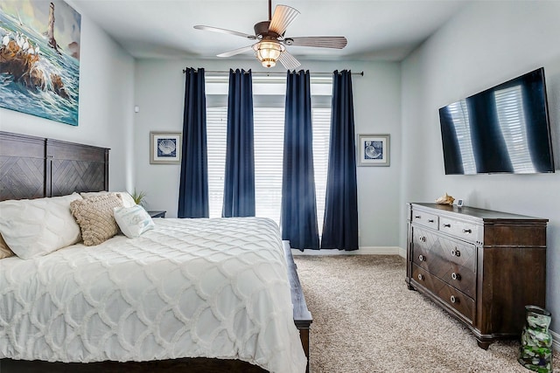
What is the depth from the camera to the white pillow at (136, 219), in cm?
227.5
